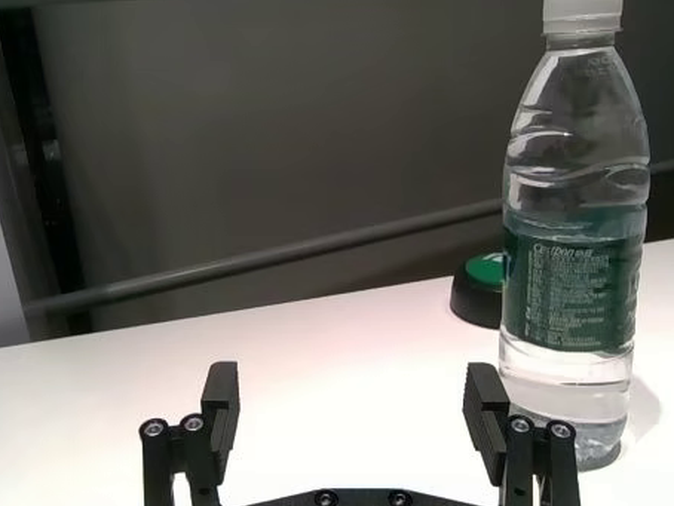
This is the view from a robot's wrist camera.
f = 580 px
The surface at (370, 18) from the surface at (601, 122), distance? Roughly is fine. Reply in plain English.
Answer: About 738mm apart.
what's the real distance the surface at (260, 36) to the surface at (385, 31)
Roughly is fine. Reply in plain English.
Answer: They're about 208mm apart.
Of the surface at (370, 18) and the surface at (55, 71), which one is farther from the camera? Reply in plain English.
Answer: It would be the surface at (370, 18).
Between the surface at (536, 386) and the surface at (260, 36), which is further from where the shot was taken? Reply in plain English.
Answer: The surface at (260, 36) is the more distant one.
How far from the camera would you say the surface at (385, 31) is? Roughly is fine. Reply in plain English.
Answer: It's roughly 917mm from the lens.
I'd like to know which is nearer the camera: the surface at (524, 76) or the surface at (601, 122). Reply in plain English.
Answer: The surface at (601, 122) is in front.
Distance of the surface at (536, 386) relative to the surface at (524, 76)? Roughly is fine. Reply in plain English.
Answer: Around 892mm.
